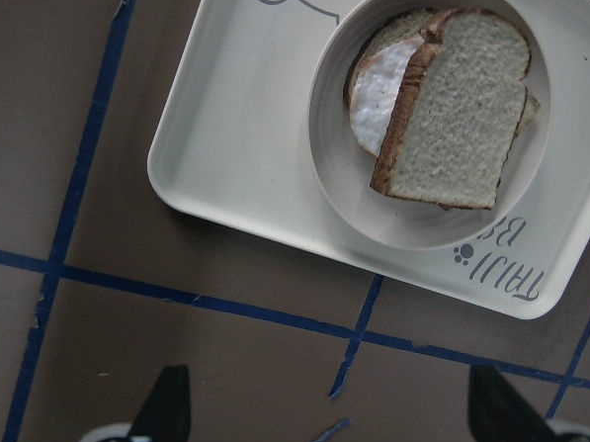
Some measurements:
The Euclidean distance from the gripper fingertips to the bread at (461, 122) is 22.4 cm.
The left-right offset of the plate at (332, 151) with respect to the end effector is 2.1 cm right.
Judging by eye, the plate at (332, 151) is 37.0 cm from the camera.
